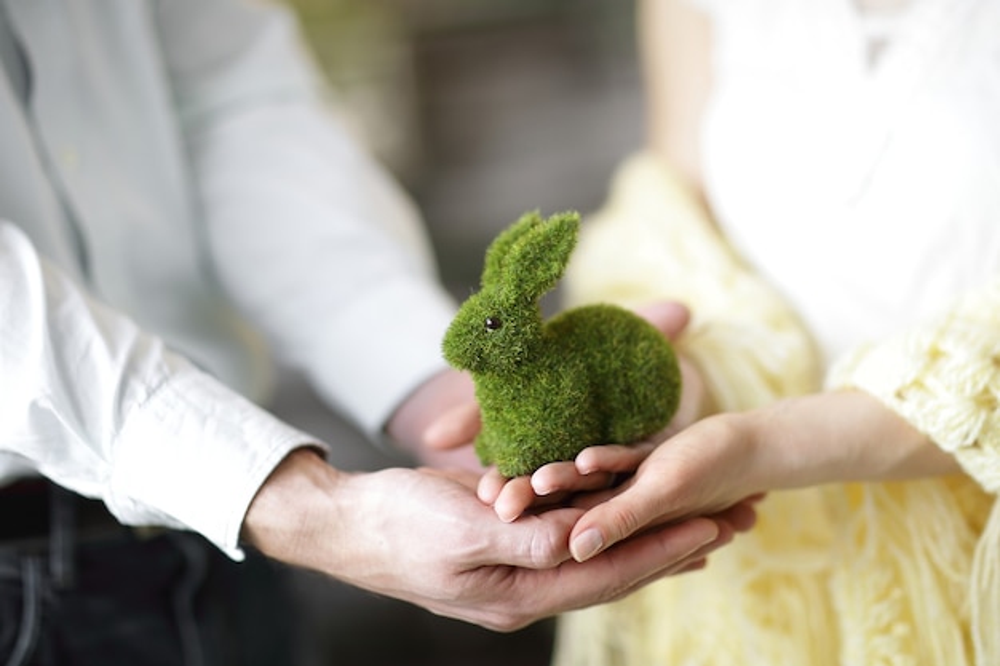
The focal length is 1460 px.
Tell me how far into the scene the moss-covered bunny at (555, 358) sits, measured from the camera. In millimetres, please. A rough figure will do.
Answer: 568mm
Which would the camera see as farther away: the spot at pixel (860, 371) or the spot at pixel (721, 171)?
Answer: the spot at pixel (721, 171)
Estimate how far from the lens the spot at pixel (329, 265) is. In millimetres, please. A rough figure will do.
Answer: 759mm
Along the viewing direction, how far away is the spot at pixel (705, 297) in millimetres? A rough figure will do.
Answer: 726mm
